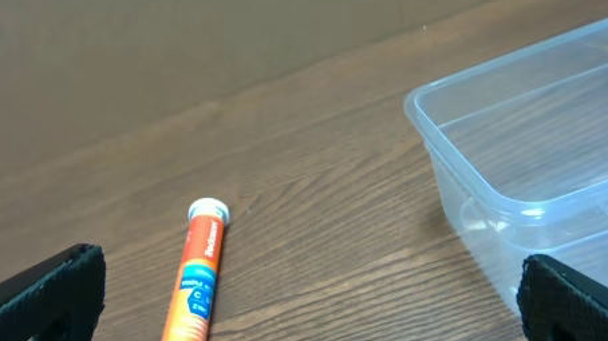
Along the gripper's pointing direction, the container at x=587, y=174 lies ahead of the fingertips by 19.1 centimeters.
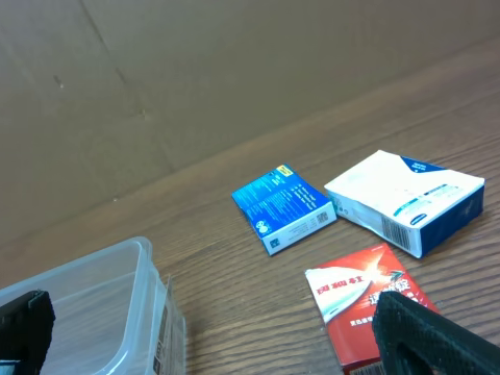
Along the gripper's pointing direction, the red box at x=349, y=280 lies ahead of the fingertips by 13.3 centimeters.
